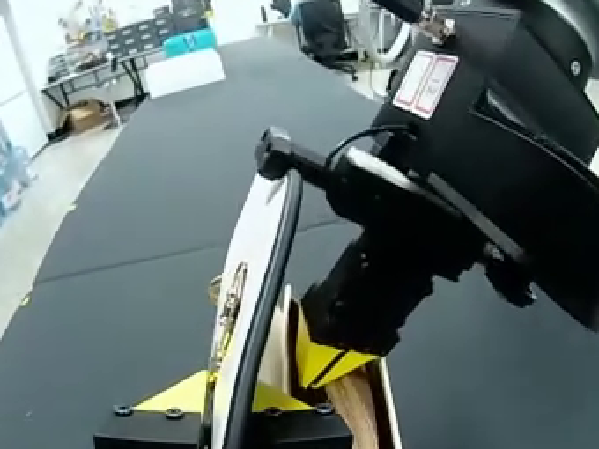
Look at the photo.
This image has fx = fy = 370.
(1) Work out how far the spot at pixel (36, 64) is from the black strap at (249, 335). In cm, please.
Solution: 599 cm
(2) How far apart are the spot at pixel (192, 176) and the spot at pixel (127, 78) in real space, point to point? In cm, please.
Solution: 502 cm
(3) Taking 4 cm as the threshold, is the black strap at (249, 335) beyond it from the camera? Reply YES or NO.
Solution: YES
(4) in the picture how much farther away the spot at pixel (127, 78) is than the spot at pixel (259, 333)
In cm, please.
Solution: 460 cm
